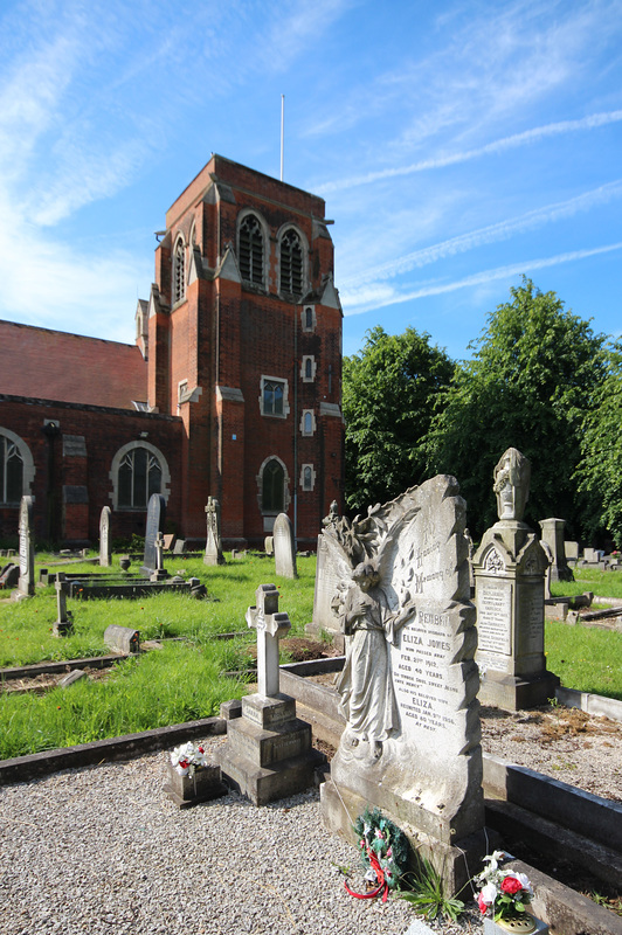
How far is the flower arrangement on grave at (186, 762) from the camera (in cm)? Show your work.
Edge pixels: (169, 761), (206, 761)
Real span ≈ 27.4 cm
Span in the image = 206 − 169 = 37 px
Focal length ≈ 560 px
Distance from the camera = focal length × real span ÷ span in the image = 560 × 27.4 ÷ 37 = 414.7 cm
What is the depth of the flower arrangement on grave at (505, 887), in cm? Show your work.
Edge pixels: (499, 850), (512, 932)
Real span ≈ 38.9 cm
Span in the image = √((512 − 499)² + (932 − 850)²) = 83 px
Distance from the camera = focal length × real span ÷ span in the image = 560 × 38.9 ÷ 83 = 262.5 cm
